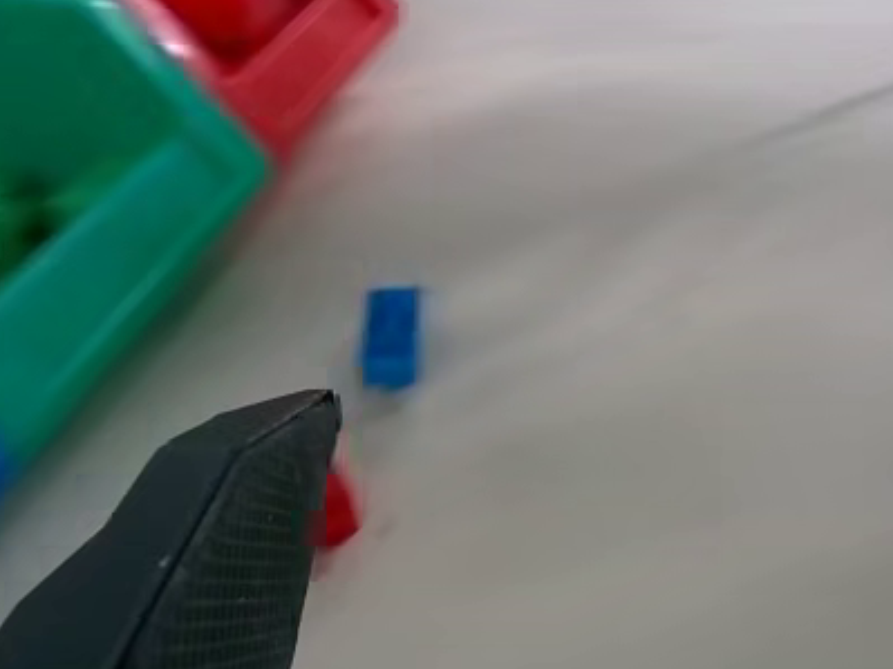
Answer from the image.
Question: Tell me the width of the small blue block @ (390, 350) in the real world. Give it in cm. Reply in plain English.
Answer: The width across the small blue block @ (390, 350) works out to 1.5 cm.

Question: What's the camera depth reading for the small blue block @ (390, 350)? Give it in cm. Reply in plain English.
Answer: Along the camera's viewing axis, the small blue block @ (390, 350) is 23.8 cm out.

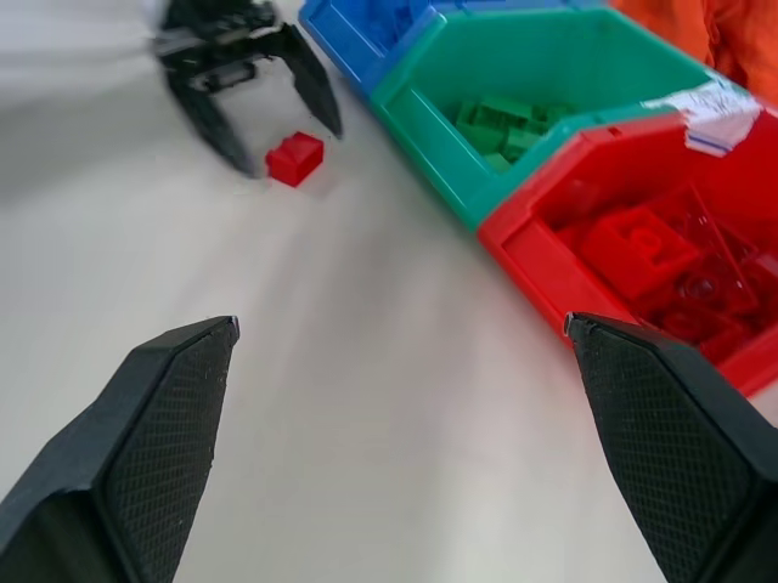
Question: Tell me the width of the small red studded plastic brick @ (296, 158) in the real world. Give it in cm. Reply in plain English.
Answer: The width across the small red studded plastic brick @ (296, 158) works out to 2.3 cm.

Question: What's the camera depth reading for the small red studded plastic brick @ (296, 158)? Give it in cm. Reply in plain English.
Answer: Along the camera's viewing axis, the small red studded plastic brick @ (296, 158) is 26.9 cm out.

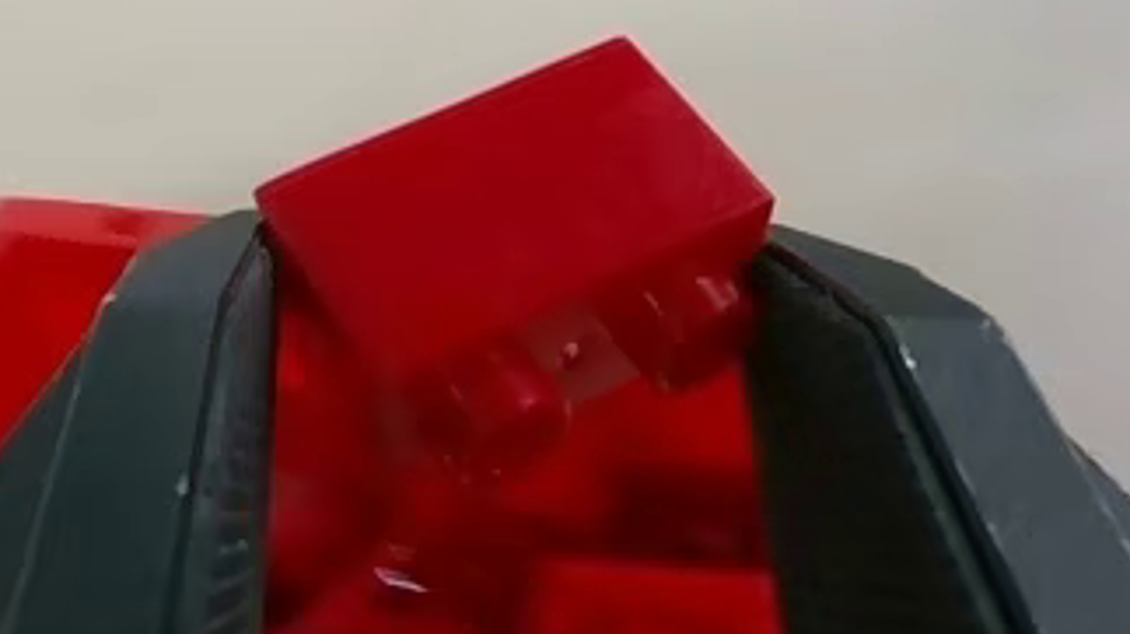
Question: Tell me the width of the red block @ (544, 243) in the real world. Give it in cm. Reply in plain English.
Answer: The width across the red block @ (544, 243) works out to 3.1 cm.

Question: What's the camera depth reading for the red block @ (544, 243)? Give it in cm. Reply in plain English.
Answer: Along the camera's viewing axis, the red block @ (544, 243) is 9.6 cm out.

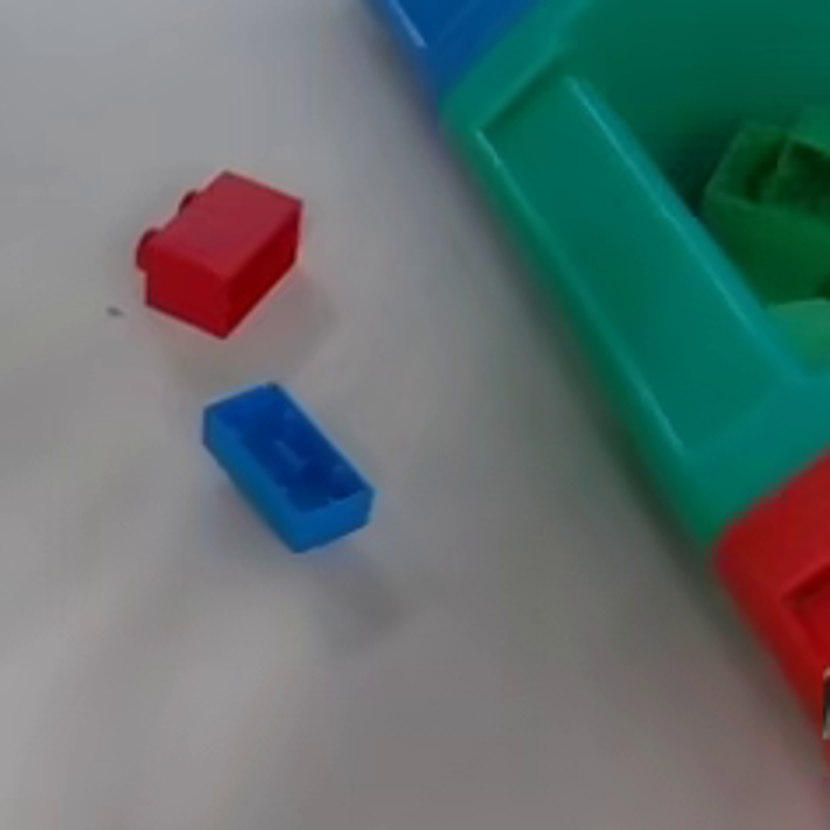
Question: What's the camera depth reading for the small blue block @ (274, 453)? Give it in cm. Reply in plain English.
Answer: Along the camera's viewing axis, the small blue block @ (274, 453) is 23.6 cm out.

